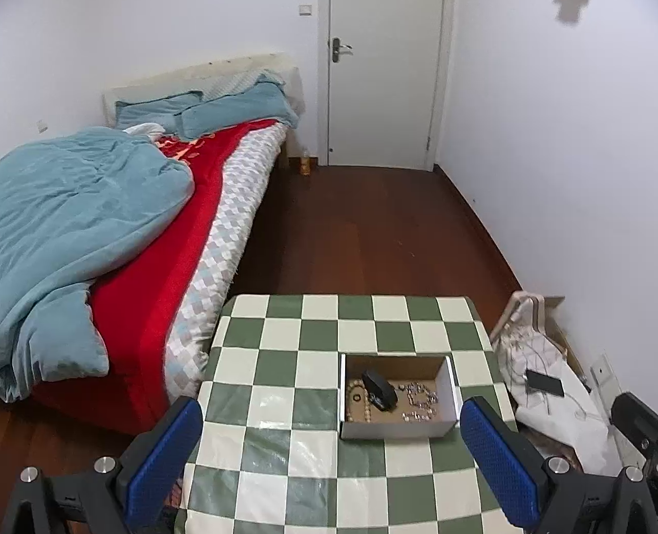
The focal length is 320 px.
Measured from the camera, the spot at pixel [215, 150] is 1.3 metres away.
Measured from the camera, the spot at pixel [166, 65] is 1.8 metres away.
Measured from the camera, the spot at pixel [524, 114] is 1.1 metres away.
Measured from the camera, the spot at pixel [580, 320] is 0.8 metres away.
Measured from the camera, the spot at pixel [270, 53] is 1.8 metres away.
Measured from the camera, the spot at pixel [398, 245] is 1.6 metres away.
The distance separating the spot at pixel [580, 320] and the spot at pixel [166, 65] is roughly 2.8 metres.
